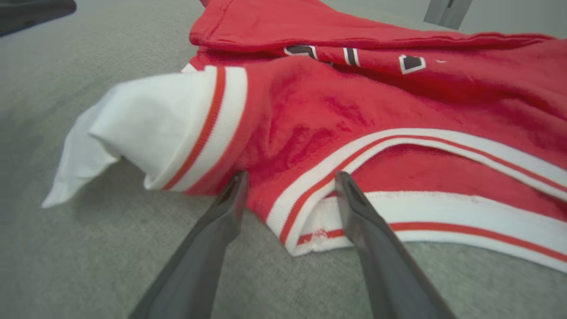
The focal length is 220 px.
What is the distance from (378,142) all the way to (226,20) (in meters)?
0.163

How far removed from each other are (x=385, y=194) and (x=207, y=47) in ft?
0.567

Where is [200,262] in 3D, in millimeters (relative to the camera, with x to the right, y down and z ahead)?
(-25, 31, 65)

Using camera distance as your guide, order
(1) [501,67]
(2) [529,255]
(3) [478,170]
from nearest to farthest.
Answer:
(2) [529,255] < (3) [478,170] < (1) [501,67]

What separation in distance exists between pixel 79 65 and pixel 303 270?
0.293m

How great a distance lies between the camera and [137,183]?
12.2 centimetres

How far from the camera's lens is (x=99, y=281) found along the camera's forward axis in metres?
0.095

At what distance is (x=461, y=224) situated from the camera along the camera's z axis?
0.092m

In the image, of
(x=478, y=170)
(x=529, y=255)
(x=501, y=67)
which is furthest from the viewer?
(x=501, y=67)

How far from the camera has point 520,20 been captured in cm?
37.8

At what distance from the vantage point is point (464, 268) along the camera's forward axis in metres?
0.084

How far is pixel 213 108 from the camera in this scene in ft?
0.275

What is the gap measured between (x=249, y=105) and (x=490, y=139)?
0.127 meters

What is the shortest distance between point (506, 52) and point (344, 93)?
4.79 inches

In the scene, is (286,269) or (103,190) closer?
(286,269)

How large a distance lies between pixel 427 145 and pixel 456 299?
0.069 m

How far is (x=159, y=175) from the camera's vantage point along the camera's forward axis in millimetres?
80

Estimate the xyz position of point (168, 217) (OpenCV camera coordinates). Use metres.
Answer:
(-0.058, 0.029, 0.108)

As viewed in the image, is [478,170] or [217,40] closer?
[478,170]

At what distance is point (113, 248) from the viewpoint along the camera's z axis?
0.337 ft

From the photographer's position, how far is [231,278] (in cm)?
9.0

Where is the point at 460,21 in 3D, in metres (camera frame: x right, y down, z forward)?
(0.367, -0.291, 0.441)

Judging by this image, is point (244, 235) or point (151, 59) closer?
point (244, 235)
